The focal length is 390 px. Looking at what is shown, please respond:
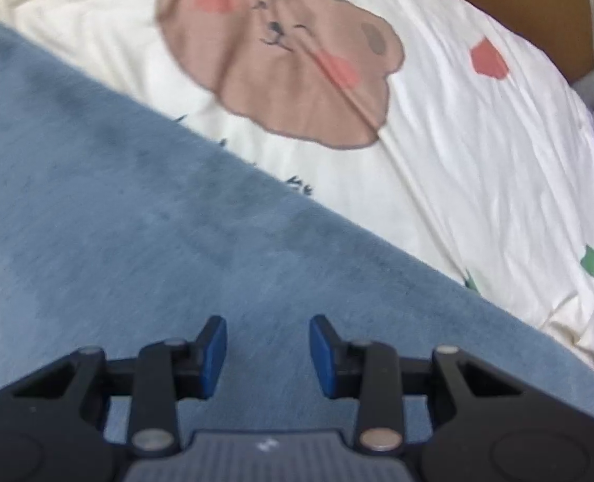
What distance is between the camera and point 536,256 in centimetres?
31.5

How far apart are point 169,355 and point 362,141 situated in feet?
0.72

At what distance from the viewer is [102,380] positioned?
0.09 metres

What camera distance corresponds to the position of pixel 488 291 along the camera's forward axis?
0.902ft

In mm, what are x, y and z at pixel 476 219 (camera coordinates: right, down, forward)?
(147, -17, 297)

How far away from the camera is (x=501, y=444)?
2.25 inches

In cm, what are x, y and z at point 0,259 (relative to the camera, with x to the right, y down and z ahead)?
(-14.3, 0.9, 15.0)

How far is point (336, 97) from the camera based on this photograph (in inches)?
10.89

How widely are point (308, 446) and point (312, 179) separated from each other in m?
0.20

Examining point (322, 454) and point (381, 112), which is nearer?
point (322, 454)

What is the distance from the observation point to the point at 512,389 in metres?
0.08

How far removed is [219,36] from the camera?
253mm

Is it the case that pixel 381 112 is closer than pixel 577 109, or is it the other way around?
pixel 381 112

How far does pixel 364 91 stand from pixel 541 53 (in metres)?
0.36

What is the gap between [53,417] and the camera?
0.06 metres

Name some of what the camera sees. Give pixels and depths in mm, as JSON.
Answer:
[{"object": "cream printed bedsheet", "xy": [455, 158], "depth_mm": 308}]

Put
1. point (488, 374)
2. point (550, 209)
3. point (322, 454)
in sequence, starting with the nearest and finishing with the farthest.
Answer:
point (322, 454)
point (488, 374)
point (550, 209)

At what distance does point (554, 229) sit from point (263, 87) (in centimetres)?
31.7
